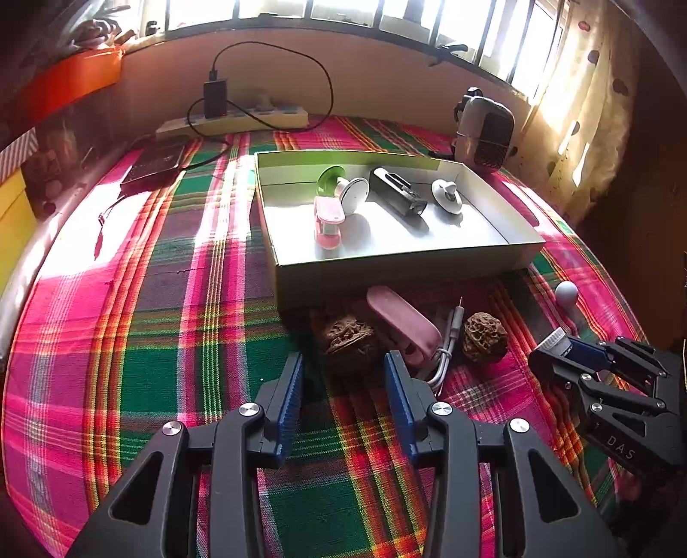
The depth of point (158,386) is 10.5 cm.
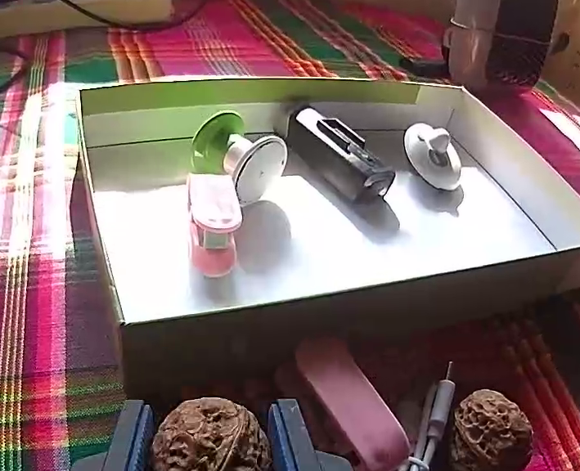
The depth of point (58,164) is 22.9 cm.
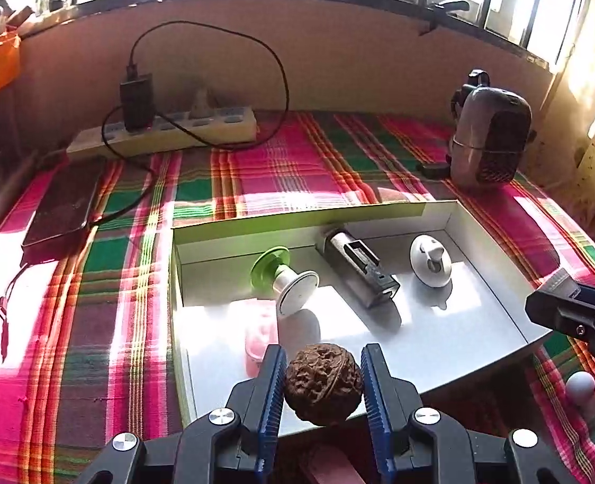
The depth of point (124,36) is 36.2 cm.
